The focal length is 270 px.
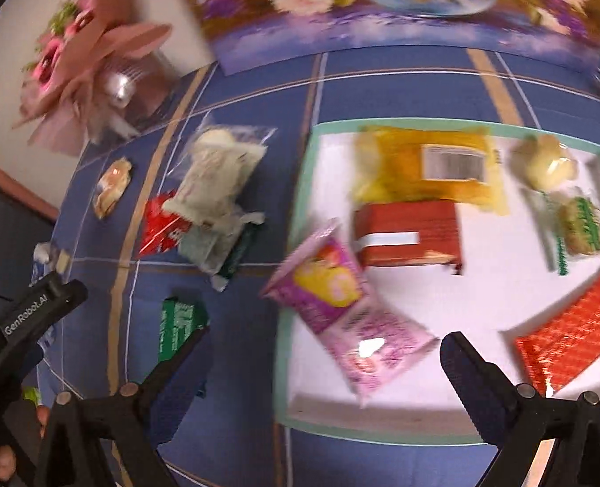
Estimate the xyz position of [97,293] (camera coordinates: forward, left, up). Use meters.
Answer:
(0.297, 0.286, -0.066)

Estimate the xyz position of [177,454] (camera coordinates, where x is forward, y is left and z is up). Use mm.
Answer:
(185, 126, -201)

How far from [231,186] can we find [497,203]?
201mm

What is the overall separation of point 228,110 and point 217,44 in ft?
0.408

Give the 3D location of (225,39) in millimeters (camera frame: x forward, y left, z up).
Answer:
(302, 116, 295)

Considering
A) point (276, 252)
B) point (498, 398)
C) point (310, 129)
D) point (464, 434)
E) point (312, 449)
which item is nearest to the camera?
point (498, 398)

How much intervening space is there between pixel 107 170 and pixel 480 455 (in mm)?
534

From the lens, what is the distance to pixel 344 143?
22.8 centimetres

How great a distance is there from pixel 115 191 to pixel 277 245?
0.293m

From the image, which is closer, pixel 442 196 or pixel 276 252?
pixel 442 196

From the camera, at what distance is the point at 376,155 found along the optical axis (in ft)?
0.601

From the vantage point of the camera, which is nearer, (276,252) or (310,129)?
(276,252)

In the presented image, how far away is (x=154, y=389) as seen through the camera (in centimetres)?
6.4

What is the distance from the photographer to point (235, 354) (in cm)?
20.3

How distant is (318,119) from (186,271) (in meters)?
0.201

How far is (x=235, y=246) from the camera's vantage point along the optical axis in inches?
8.70

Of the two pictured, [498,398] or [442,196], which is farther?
[442,196]

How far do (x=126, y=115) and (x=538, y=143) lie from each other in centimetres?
52.7

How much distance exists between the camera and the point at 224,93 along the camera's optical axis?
342mm

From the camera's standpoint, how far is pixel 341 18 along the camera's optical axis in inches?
10.02

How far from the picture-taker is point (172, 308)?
210 mm

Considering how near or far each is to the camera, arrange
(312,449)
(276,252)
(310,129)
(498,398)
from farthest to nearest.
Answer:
1. (310,129)
2. (276,252)
3. (312,449)
4. (498,398)

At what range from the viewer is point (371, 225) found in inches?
6.73
